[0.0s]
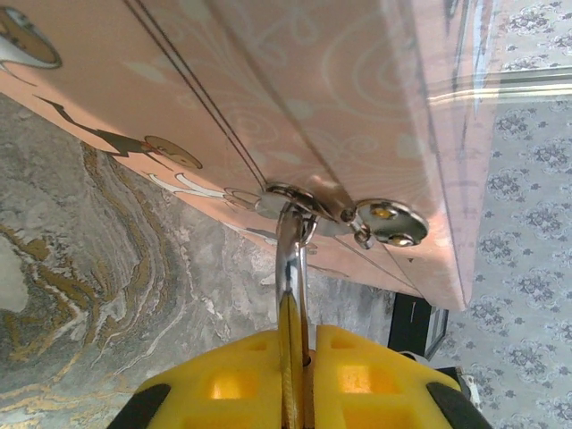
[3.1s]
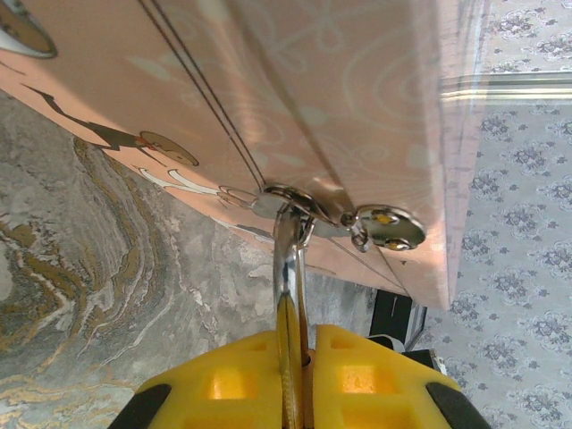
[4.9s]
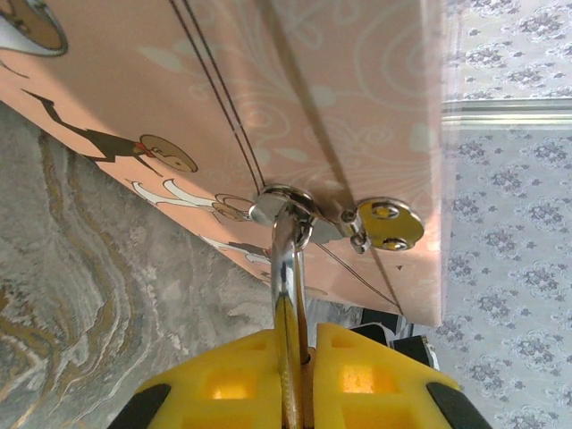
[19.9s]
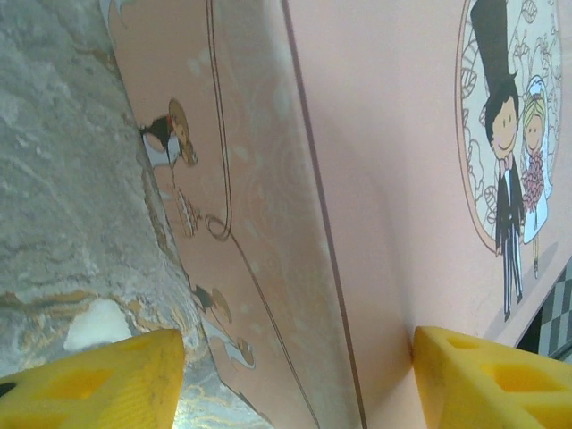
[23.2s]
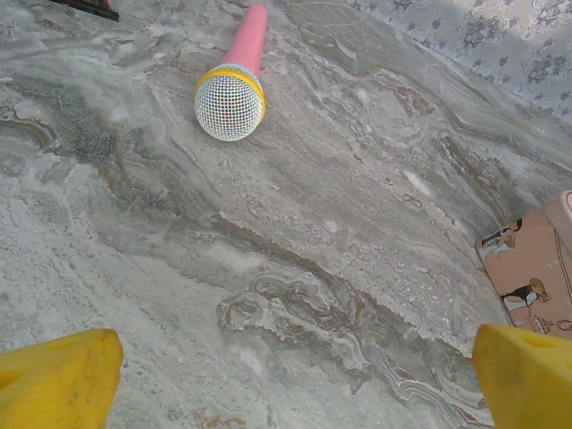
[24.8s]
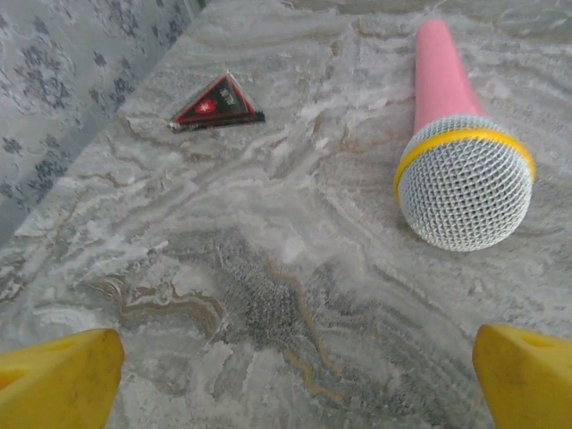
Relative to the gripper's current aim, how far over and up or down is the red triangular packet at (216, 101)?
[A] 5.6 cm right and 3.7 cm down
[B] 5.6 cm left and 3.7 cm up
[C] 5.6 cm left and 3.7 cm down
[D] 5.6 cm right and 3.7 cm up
B

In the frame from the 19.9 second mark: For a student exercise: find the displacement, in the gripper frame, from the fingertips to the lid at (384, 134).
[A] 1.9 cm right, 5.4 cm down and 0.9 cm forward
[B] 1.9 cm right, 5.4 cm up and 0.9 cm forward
B

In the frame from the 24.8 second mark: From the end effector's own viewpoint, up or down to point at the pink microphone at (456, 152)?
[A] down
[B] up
B

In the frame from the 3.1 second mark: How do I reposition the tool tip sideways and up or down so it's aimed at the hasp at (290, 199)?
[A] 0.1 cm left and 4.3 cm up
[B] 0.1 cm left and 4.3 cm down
A

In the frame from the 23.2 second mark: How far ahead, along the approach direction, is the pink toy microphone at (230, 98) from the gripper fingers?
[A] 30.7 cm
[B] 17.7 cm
B

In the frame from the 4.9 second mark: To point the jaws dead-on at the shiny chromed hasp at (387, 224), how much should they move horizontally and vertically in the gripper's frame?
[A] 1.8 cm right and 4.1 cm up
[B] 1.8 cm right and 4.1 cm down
A

